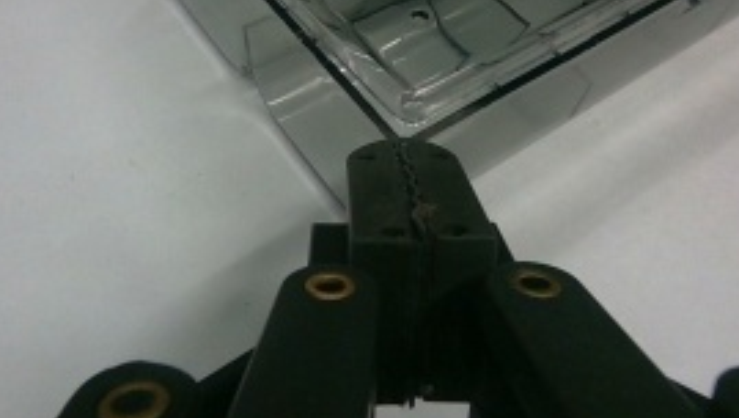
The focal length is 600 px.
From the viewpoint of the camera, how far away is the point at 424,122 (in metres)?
0.09

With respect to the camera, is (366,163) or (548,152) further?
(548,152)

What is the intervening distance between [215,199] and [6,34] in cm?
9.0

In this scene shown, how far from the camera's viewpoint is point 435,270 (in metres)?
0.08

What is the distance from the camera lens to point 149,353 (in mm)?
129

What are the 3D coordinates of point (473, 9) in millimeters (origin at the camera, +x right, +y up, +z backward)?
(32, 62, -184)

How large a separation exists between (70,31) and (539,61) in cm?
13.9

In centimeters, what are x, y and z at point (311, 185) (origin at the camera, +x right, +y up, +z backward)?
(-1.5, 0.6, -15.4)

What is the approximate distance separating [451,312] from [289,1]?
0.07 m

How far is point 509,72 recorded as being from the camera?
11.7cm

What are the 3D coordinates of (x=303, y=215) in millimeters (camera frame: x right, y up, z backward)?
(-17, -2, -149)

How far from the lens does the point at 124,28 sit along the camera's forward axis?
17.6 centimetres

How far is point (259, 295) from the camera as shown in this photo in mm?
138

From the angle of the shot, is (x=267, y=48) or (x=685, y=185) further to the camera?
(x=685, y=185)

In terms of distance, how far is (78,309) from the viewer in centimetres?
13.2

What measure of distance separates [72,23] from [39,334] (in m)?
0.10

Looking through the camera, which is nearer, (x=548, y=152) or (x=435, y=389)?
(x=435, y=389)

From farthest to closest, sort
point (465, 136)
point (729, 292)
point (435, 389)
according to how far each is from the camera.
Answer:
point (729, 292) > point (465, 136) > point (435, 389)

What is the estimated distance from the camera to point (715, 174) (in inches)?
6.51

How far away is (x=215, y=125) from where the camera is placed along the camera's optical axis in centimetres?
16.1

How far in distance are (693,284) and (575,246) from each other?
0.03 metres

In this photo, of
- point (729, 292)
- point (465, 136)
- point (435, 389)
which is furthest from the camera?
point (729, 292)
